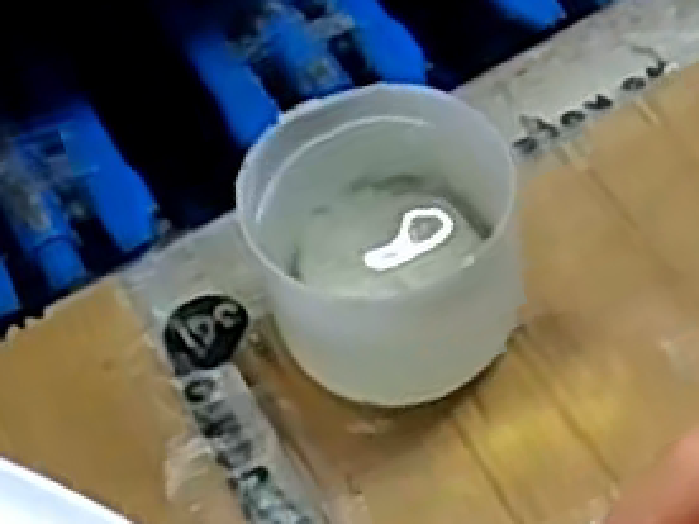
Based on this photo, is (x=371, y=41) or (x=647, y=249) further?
(x=371, y=41)

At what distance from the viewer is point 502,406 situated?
534mm

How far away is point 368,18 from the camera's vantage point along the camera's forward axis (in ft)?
2.223

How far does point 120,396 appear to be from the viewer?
0.559m

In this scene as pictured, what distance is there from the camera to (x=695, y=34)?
611 millimetres

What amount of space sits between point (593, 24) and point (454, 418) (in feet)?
0.648

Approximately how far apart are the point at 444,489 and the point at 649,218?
0.456 feet

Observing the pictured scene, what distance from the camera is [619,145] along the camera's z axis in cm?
58.1

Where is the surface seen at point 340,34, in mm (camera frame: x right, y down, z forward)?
(-4, -106, 675)

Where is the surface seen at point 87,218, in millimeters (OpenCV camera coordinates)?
(-115, -19, 649)

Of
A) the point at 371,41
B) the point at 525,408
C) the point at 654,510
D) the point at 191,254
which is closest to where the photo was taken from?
the point at 654,510

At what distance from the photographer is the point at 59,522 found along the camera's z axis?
1.049ft

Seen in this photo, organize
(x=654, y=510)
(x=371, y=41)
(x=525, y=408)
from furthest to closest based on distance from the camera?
(x=371, y=41) → (x=525, y=408) → (x=654, y=510)

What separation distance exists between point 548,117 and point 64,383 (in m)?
0.224

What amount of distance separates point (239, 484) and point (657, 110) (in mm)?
227

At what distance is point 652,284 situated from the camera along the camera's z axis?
0.556 m

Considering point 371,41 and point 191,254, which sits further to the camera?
point 371,41

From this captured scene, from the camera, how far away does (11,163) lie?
2.142ft

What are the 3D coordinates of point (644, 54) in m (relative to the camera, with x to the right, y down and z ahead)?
(0.126, -0.089, 0.611)

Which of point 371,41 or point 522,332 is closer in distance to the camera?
point 522,332

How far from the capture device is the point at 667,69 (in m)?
0.600

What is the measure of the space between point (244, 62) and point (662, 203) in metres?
0.218

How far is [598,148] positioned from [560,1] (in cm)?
12.1
